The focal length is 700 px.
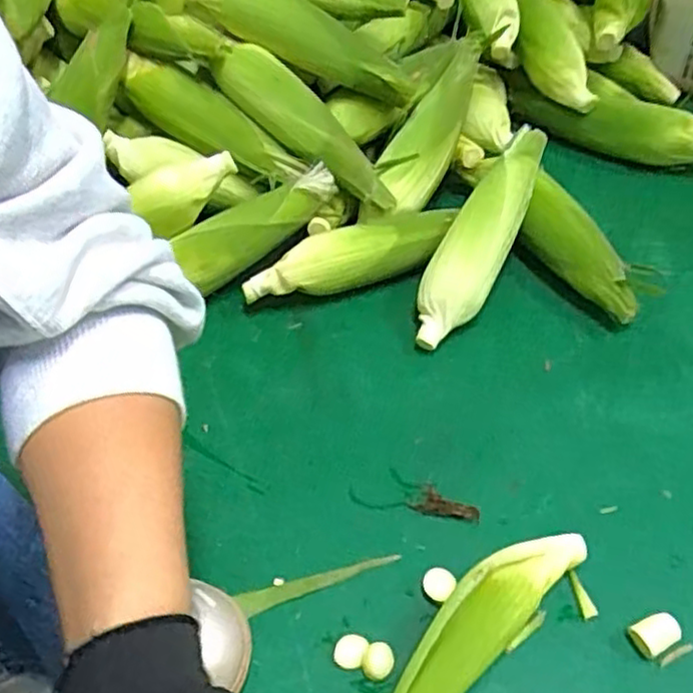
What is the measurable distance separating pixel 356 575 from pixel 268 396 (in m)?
0.19

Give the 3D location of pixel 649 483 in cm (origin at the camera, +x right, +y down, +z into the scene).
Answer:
(24.0, 10.8, 56.7)

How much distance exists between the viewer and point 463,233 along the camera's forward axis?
678 millimetres

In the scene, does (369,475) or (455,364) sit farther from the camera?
(455,364)

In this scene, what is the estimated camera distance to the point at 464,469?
588mm

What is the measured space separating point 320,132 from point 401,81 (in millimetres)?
106

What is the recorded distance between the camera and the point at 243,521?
57.0 centimetres

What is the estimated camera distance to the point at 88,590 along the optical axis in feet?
0.77

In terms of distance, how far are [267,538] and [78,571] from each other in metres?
0.33

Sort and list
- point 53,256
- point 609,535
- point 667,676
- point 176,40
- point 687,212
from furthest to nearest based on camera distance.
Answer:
point 687,212, point 176,40, point 609,535, point 667,676, point 53,256

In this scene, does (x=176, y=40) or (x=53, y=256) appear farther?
(x=176, y=40)

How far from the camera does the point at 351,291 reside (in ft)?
2.40

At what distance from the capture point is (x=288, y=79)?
73.3cm

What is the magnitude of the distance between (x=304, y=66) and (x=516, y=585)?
0.56m

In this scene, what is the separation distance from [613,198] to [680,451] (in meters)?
0.36

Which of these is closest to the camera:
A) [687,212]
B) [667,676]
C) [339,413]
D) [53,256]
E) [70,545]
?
[70,545]

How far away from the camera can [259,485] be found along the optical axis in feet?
1.94

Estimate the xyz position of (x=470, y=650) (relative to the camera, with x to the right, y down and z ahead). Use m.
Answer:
(0.079, 0.194, 0.458)

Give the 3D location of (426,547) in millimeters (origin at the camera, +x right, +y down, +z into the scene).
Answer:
(61, 154, 545)

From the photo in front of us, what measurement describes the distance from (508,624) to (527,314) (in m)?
0.33

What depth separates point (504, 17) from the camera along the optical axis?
0.83 metres

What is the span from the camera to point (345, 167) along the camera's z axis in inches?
28.66

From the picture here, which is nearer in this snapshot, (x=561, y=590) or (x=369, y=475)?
(x=561, y=590)
